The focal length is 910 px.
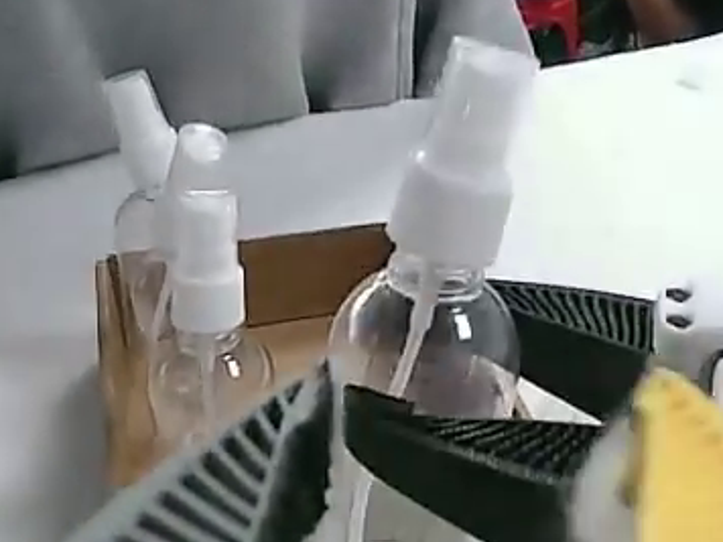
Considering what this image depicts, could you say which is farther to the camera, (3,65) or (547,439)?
(3,65)

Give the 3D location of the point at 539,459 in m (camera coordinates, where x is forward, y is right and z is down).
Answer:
(0.176, 0.034, 0.036)

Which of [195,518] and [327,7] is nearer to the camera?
[195,518]

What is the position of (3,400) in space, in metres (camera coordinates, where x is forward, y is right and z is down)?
(0.431, -0.161, 0.058)

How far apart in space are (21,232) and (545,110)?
1.233 feet

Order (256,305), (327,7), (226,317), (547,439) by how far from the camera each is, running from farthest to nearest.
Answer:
(327,7), (256,305), (226,317), (547,439)

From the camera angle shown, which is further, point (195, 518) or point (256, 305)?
point (256, 305)

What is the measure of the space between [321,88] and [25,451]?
342mm

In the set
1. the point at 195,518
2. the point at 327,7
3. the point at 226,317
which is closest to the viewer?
the point at 195,518

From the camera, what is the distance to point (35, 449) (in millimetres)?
407

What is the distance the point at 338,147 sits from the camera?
63.3 centimetres

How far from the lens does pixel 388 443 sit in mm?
190

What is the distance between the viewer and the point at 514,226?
1.805 ft

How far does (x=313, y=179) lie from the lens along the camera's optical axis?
59.6 centimetres

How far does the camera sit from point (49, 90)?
1.825ft

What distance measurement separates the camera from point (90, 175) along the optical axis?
0.595 m

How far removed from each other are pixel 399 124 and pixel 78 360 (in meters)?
0.301

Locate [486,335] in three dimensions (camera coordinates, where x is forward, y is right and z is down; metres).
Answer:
(0.209, 0.028, 0.015)

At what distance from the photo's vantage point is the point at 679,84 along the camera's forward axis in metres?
0.724

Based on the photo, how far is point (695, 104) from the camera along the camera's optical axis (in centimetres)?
69.2

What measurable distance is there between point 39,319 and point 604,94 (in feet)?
1.478

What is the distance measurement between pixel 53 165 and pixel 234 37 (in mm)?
141

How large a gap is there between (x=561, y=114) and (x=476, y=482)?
53.9 centimetres
